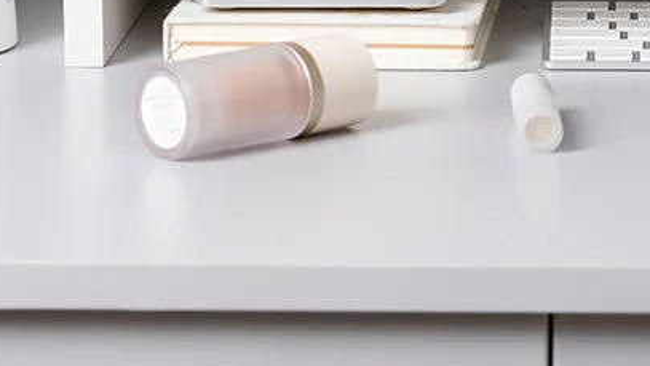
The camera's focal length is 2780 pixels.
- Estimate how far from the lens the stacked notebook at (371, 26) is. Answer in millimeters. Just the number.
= 1205
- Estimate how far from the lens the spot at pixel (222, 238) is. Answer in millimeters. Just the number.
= 1026
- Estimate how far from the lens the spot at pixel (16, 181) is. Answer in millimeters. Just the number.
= 1078
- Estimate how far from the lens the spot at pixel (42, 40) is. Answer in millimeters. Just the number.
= 1246
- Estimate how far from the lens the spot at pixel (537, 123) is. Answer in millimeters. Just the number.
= 1110
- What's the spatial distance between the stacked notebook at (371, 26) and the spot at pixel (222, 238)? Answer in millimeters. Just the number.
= 194
